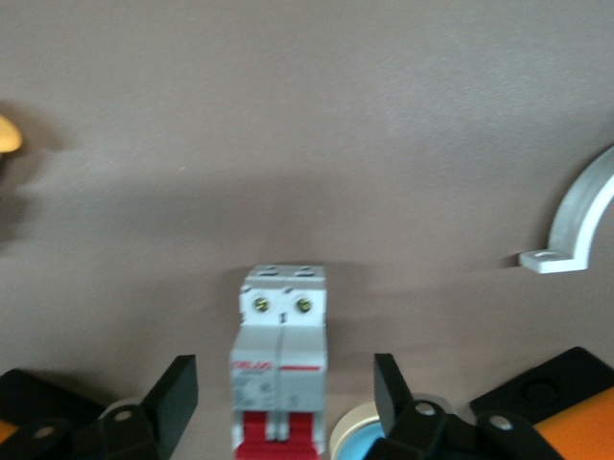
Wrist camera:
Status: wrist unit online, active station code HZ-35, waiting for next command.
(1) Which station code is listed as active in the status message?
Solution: HZ-35
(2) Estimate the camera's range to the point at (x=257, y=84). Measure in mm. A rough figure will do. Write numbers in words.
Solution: one hundred seventy-nine millimetres
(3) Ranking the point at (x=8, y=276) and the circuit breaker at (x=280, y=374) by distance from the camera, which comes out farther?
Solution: the point at (x=8, y=276)
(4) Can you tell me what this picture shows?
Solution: A robot gripper's black fingers reach over a plain grey-brown surface holding a white and red circuit breaker, a curved silver metal piece, a round cream and blue item, and part of something yellow at the left edge.
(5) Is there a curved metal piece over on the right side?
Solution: Yes, there is.
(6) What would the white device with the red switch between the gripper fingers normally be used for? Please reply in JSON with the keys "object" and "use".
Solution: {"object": "circuit breaker", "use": "switching an electrical circuit on or off and cutting the power if there is a fault or overload"}
